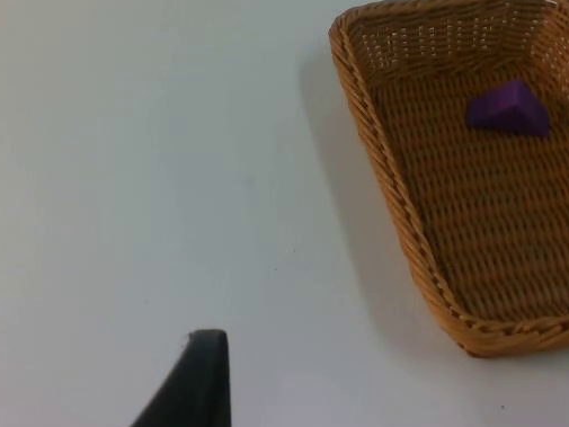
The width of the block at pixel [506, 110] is 0.039 m.
